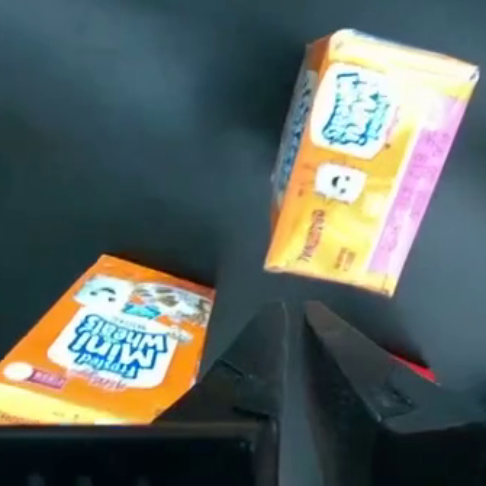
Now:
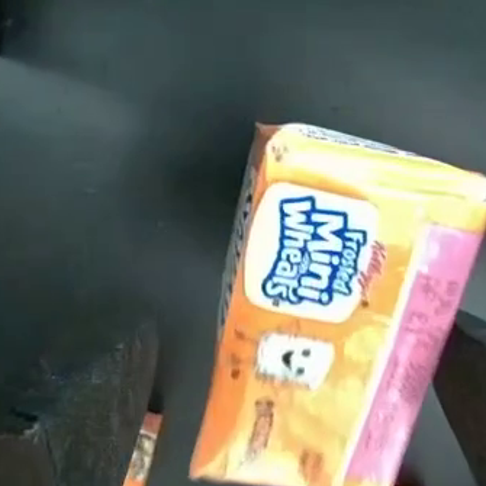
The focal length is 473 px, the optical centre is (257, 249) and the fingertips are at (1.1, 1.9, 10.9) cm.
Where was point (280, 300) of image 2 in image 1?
[333, 141]
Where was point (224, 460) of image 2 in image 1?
[288, 254]
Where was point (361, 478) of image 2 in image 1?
[377, 271]
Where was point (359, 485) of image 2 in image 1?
[375, 276]
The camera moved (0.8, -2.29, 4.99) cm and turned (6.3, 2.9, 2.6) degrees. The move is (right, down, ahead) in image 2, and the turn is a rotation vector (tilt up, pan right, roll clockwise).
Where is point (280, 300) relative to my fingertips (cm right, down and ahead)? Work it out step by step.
Match in image 1: (333, 141)
Lens distortion: small
Without the rotation = (333, 141) rotated by (-6.3, -2.9, -2.6) degrees = (304, 192)
Shift in y = 192 - 300 = -108 px
Pixels from centre = 192 - 249 = -57 px
Depth = (focal length * move down - pixels from centre * move ahead) / shift = (473 * (-2.29) - (-57) * 4.99) / (-108) = (-1083.17 - (-284.43)) / (-108) = -798.74 / (-108) = 7.4 cm
Right of the camera = (x - centre x) * depth / focal length = (280 - 257) * 7.4 / 473 = 0.4 cm
Down from the camera = (y - centre y) * depth / focal length = (300 - 249) * 7.4 / 473 = 0.8 cm
From the fingertips = (right, down, depth) - fingertips = (0.4, 0.8, 7.4) - (1.1, 1.9, 10.9) = (-0.7, -1.1, -3.5) cm
Is that point where the fingertips would close? no
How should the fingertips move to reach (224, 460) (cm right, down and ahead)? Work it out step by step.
Match in image 1: (288, 254)
Lens distortion: small
Without the rotation = (288, 254) rotated by (-6.3, -2.9, -2.6) degrees = (266, 305)
Shift in y = 305 - 460 = -155 px
Pixels from centre = 305 - 249 = 56 px
Depth = (focal length * move down - pixels from centre * move ahead) / shift = (473 * (-2.29) - 56 * 4.99) / (-155) = (-1083.17 - 279.44) / (-155) = -1362.61 / (-155) = 8.8 cm
Right of the camera = (x - centre x) * depth / focal length = (224 - 257) * 8.8 / 473 = -0.6 cm
Down from the camera = (y - centre y) * depth / focal length = (460 - 249) * 8.8 / 473 = 3.9 cm
From the fingertips = (right, down, depth) - fingertips = (-0.6, 3.9, 8.8) - (1.1, 1.9, 10.9) = (-1.7, 2.0, -2.1) cm
Is that point where the fingertips would close? maybe
